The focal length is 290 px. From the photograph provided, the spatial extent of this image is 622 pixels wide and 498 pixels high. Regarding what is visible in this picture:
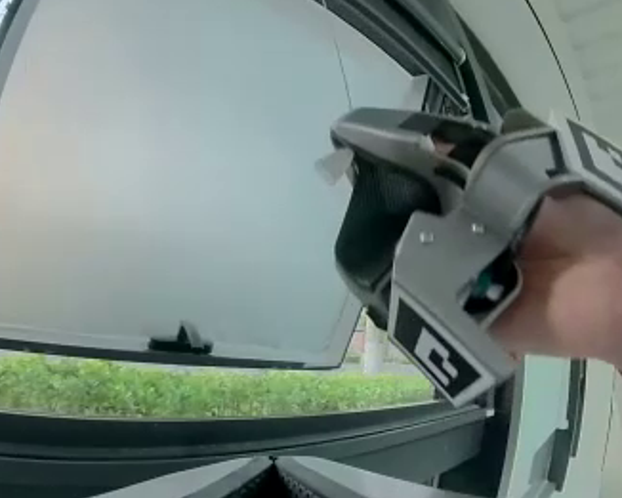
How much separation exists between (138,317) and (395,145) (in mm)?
462

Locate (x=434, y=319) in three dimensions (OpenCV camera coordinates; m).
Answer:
(0.043, 0.023, 0.096)

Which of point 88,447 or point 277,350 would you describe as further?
point 277,350

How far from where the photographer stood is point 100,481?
101 millimetres

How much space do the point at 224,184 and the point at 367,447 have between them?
0.451 meters

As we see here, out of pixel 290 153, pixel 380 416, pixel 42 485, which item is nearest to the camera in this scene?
pixel 42 485

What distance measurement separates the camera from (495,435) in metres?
0.393

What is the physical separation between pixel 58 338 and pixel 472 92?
37.31 inches

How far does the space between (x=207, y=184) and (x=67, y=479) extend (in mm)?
457

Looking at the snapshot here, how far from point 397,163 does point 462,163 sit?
3.7 cm

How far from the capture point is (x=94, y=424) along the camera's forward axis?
4.62 inches

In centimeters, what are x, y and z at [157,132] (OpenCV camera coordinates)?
(-23.6, -19.6, 42.3)

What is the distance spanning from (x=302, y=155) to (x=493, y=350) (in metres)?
0.543

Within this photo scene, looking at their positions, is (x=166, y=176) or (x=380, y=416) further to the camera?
(x=166, y=176)

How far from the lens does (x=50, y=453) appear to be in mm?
93

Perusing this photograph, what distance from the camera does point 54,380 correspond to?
28.91 inches

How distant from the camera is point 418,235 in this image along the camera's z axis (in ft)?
0.383

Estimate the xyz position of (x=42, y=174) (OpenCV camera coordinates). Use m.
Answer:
(-0.385, -0.133, 0.329)

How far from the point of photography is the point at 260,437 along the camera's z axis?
17.4cm

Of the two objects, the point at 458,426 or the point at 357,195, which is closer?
the point at 357,195

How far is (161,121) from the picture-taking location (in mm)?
424

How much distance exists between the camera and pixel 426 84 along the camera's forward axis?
67.9cm

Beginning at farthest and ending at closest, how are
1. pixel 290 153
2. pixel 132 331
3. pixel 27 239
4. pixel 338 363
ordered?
1. pixel 338 363
2. pixel 290 153
3. pixel 132 331
4. pixel 27 239
